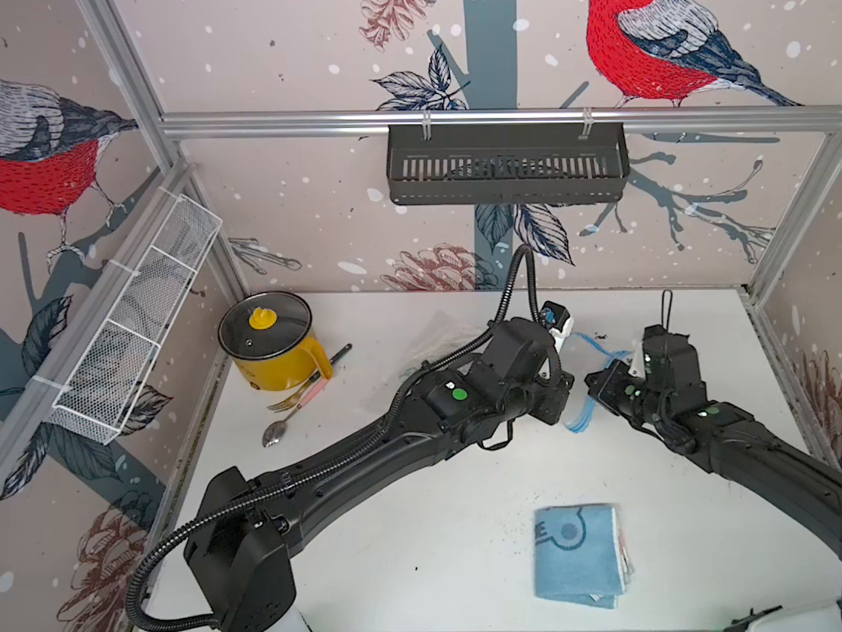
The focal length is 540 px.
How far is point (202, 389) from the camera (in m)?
1.124
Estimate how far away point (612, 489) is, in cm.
93.2
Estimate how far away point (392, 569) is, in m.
0.856
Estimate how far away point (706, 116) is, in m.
0.919
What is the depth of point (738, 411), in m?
0.646
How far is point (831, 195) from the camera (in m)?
1.037
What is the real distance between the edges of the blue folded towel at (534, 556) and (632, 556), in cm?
15.4
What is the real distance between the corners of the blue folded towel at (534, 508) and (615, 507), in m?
0.128
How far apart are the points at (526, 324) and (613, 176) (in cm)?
46.3
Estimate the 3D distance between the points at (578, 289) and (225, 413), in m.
0.801
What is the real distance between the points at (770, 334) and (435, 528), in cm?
86.3
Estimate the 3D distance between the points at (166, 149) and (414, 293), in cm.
56.0
